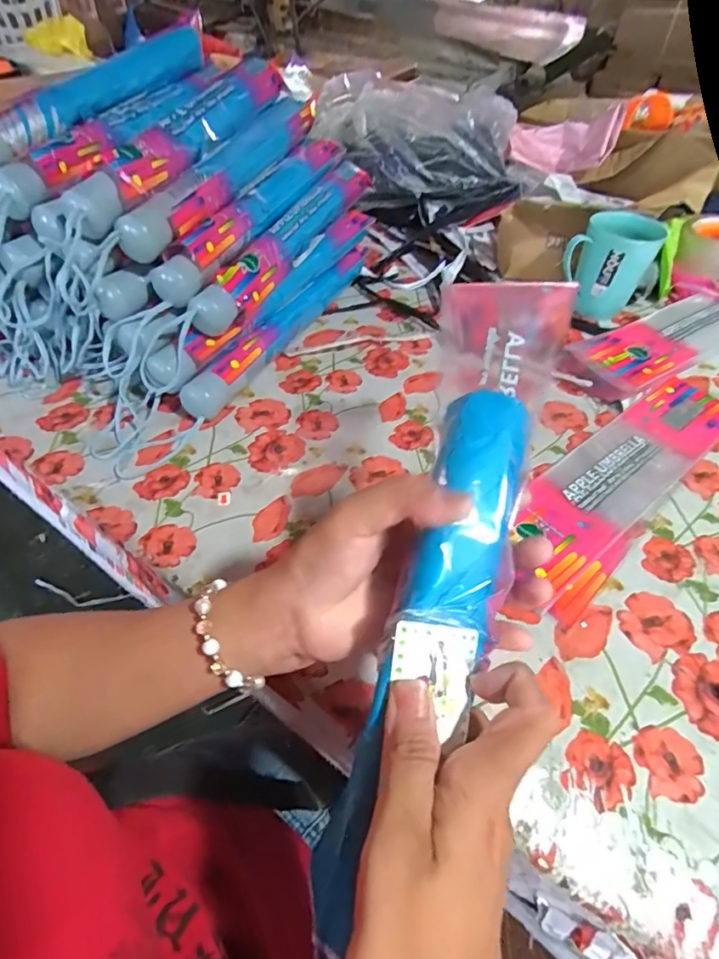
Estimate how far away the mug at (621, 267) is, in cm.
56.8
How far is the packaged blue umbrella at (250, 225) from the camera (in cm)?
51.9
